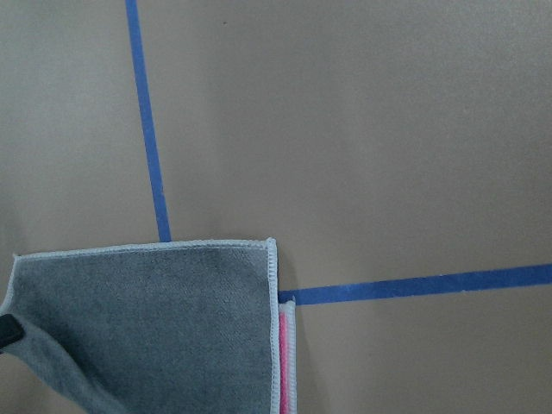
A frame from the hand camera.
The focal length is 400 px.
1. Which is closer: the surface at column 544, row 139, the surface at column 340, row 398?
The surface at column 544, row 139, I think.
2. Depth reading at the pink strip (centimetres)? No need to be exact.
Around 25 cm.
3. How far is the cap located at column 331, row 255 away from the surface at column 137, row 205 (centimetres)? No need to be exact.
No cap in view, so I can't say.
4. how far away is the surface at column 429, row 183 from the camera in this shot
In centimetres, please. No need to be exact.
Somewhere near 22 cm.
